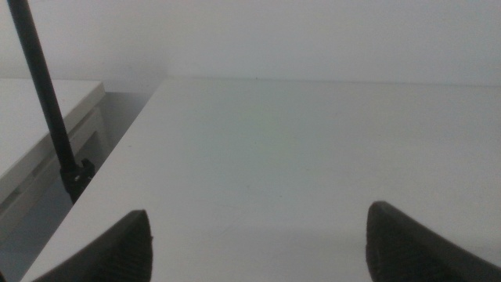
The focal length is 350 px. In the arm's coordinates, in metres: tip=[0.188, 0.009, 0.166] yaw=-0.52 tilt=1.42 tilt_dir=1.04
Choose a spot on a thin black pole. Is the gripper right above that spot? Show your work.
Thin black pole: at (47, 103)
Going straight down, the gripper lands: below the image
Error right in the image ~ -0.243 m
Error up in the image ~ 0.309 m
Image right, in the arm's axes = (cos(yaw), sin(yaw)) = (cos(-0.52), sin(-0.52)) = (0.868, -0.497)
Image up, in the arm's axes = (-sin(yaw), cos(yaw)) = (0.497, 0.868)
Move = error right * image right + error up * image up = -0.243 * (0.868, -0.497) + 0.309 * (0.497, 0.868) = (-0.057, 0.389) m
Goal = tip + move = (0.188, 0.009) + (-0.057, 0.389) = (0.131, 0.398) m
Length of the move = sqrt((-0.057)**2 + 0.389**2) = 0.393 m
Lined up (within 0.02 m)? 0.393 >= 0.02, so no
